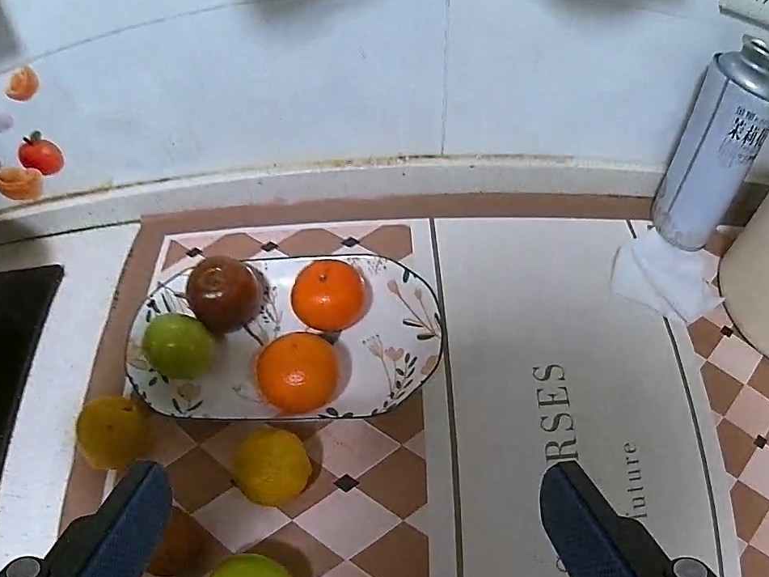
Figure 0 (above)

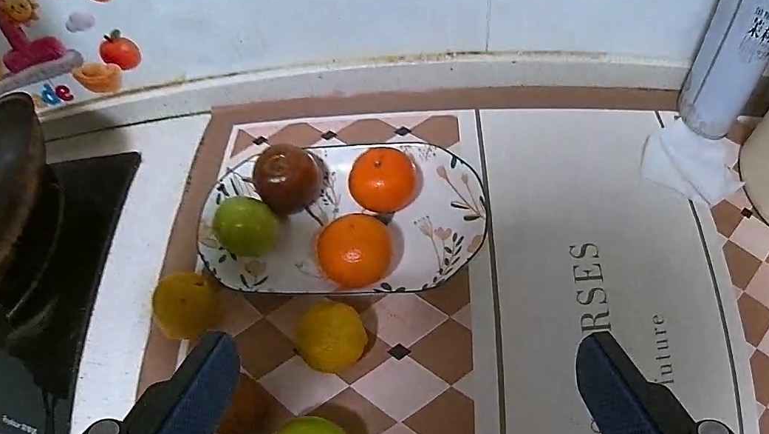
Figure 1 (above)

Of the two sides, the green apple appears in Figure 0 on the left.
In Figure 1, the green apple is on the left.
